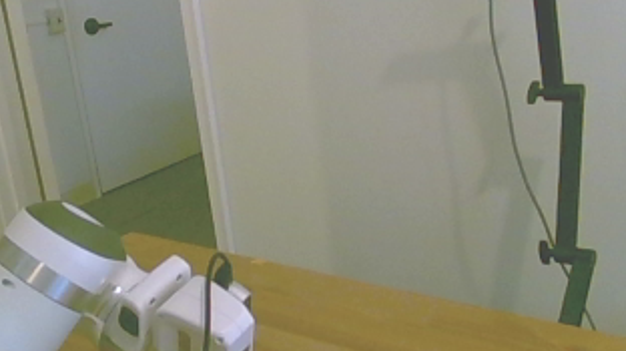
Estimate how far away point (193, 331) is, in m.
0.630
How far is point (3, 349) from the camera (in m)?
0.619
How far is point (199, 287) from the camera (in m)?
0.636
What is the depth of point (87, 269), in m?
0.644
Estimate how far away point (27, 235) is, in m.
0.637
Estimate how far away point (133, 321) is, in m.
0.659
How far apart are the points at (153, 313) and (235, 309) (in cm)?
7.2
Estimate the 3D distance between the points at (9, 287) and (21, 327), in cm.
3.3
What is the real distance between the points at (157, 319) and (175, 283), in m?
0.035
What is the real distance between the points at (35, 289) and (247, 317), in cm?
17.0
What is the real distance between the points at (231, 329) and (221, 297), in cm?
2.9
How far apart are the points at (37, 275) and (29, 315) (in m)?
0.032
